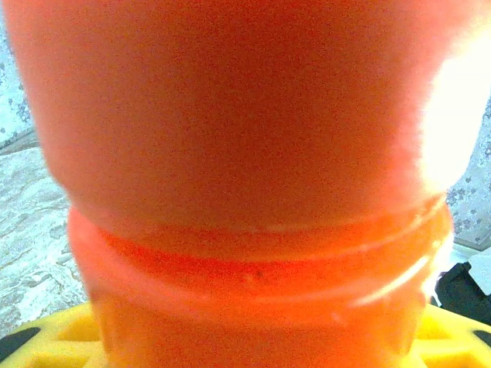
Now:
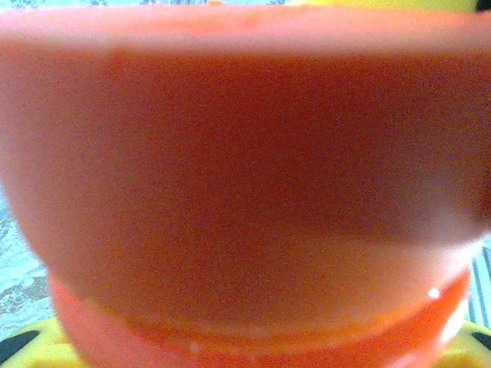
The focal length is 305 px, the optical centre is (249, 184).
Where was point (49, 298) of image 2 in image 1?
out of view
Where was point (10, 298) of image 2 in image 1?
out of view
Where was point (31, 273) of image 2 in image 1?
out of view
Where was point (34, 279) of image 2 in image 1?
out of view
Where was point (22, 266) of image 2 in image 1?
out of view
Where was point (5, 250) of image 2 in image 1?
out of view
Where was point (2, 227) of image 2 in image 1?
out of view
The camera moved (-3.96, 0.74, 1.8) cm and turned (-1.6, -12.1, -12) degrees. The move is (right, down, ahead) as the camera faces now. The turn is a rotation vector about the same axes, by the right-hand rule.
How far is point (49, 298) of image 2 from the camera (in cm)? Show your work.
Same point in image 1: out of view, so can't triangulate
Estimated depth ≈ 30.6 cm
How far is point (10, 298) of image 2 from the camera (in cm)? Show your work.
Same point in image 1: out of view, so can't triangulate
Estimated depth ≈ 29.5 cm
